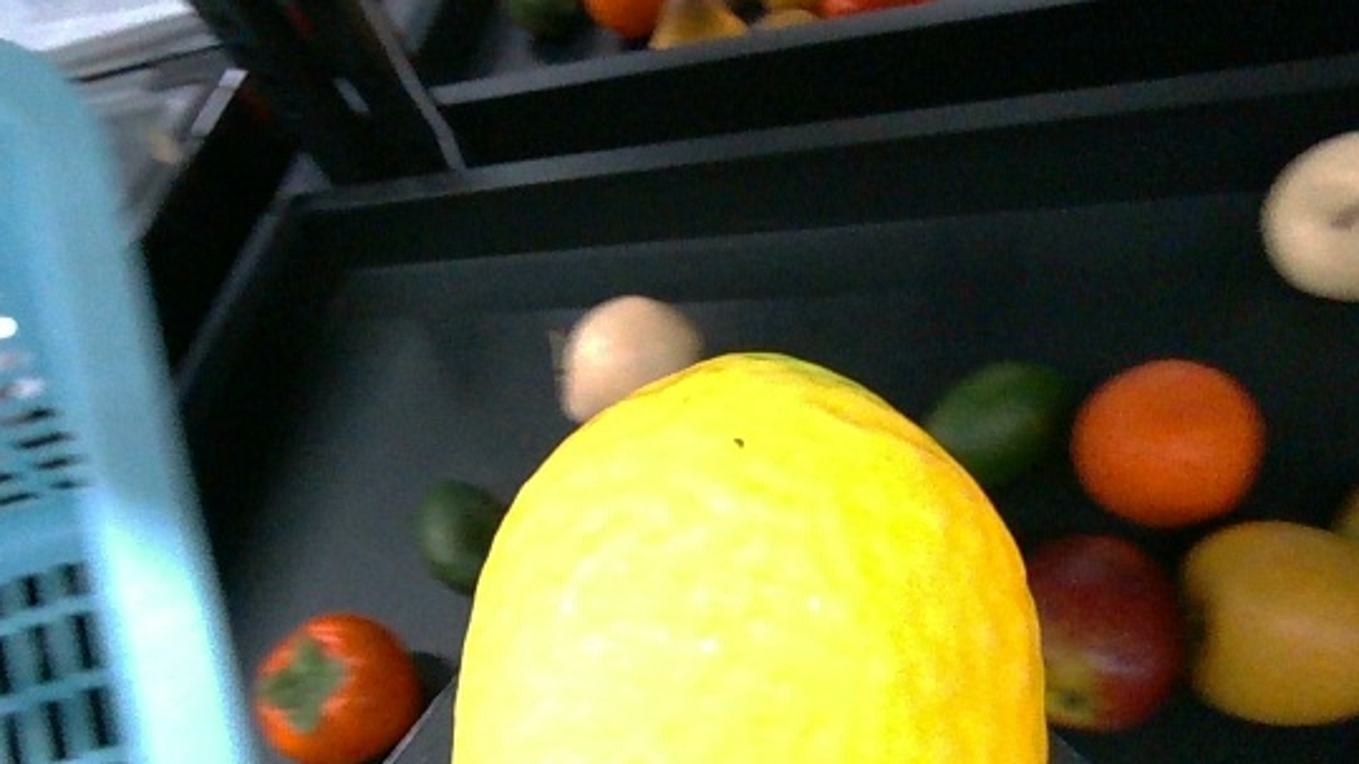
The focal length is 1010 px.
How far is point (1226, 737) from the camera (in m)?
0.440
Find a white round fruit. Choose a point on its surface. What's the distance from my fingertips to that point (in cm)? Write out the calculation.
Where the fingertips would meet: pixel (710, 701), depth ~ 10.0 cm
White round fruit: pixel (1352, 210), depth ~ 49.7 cm
Ahead = object depth - fingertip depth = 49.7 - 10.0 = 39.7 cm
Right of the fingertips ~ 35.3 cm
Down from the fingertips ~ -15.5 cm
Straight-line distance = sqrt(ahead**2 + right**2 + down**2) = sqrt(39.7**2 + 35.3**2 + (-15.5)**2) = 55.3 cm
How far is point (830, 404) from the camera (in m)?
0.077
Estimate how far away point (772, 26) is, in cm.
79.4
